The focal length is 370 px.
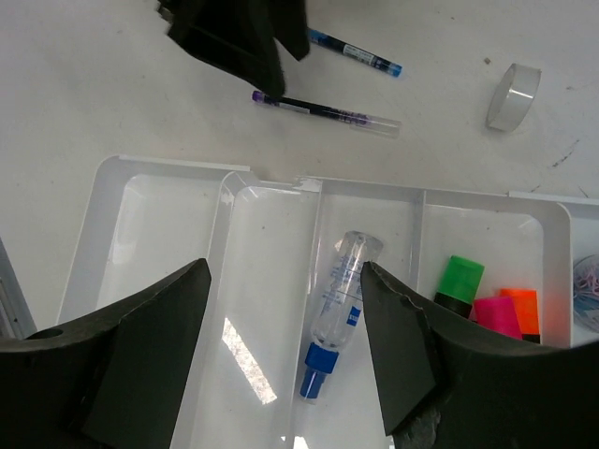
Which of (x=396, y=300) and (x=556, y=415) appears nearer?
(x=556, y=415)

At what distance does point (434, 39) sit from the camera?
345 millimetres

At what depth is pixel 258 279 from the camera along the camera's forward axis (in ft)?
1.020

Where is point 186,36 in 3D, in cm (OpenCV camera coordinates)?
(-7.2, -12.3, 23.1)

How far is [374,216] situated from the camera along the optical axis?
31.1 cm

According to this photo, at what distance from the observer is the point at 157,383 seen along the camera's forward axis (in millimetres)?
99

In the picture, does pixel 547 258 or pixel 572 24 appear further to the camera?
pixel 572 24

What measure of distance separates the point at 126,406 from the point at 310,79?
33.1cm

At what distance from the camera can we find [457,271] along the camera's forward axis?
281 millimetres

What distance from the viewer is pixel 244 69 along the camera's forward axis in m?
0.255

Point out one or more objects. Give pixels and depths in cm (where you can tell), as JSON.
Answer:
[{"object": "tape ring", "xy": [513, 95]}, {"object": "highlighters", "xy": [496, 313], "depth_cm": 25.7}, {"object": "clear bottle", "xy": [339, 309]}, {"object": "tray", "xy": [168, 166], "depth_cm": 31.4}]

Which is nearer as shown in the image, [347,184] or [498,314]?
[498,314]

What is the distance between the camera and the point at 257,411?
28.8 cm

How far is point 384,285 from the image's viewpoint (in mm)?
116

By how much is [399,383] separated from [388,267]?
0.683 ft

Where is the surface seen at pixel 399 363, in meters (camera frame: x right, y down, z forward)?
(0.027, 0.036, 0.097)

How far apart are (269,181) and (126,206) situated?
0.132 metres

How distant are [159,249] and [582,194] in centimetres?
36.4
